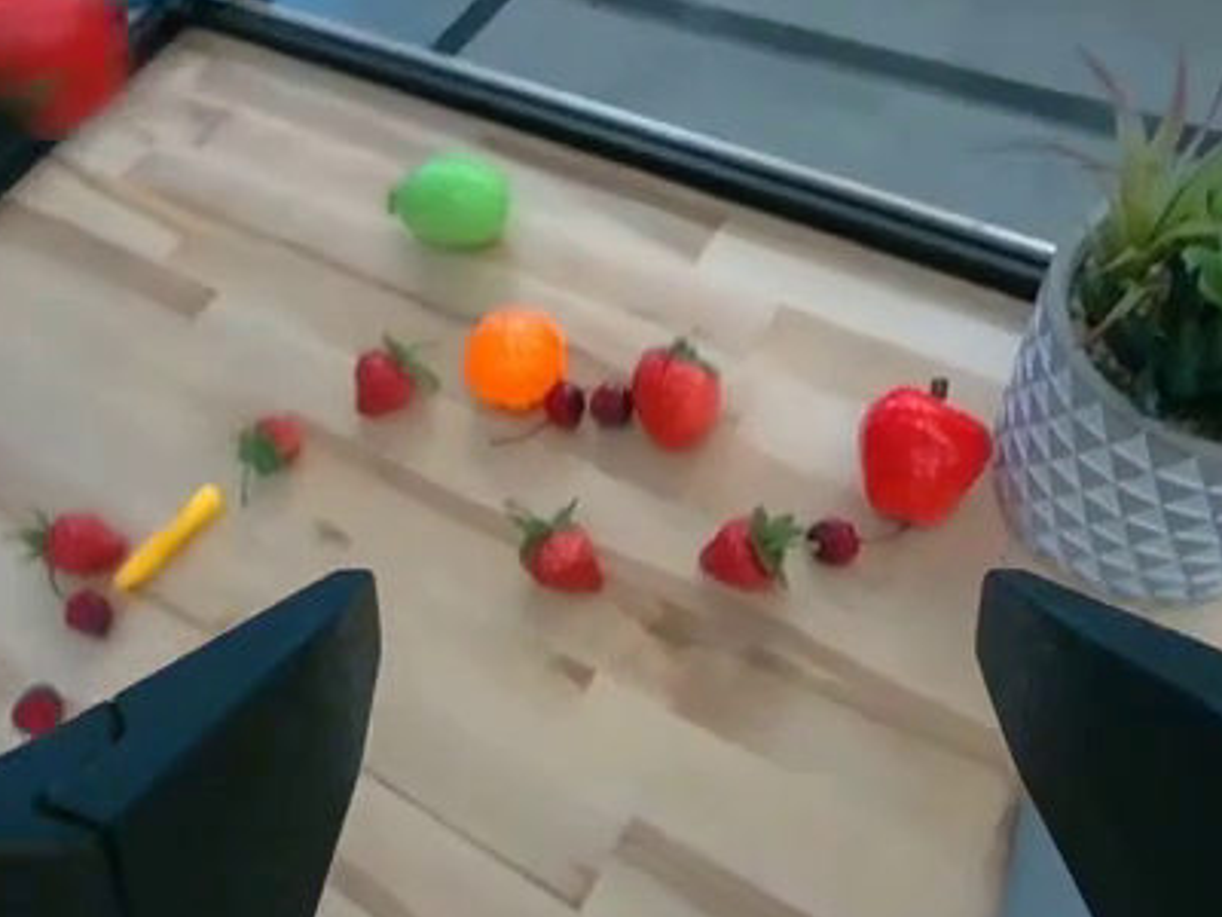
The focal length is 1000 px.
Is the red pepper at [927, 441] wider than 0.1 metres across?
No.
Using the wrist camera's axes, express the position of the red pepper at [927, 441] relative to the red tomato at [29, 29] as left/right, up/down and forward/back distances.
0.303 metres to the right, then 0.118 metres down, then 0.145 metres forward.
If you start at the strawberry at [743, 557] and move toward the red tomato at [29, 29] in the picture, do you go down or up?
Up.
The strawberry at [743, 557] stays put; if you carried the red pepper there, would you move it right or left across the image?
Left.
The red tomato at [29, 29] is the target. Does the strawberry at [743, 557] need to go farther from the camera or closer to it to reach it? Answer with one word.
Closer.
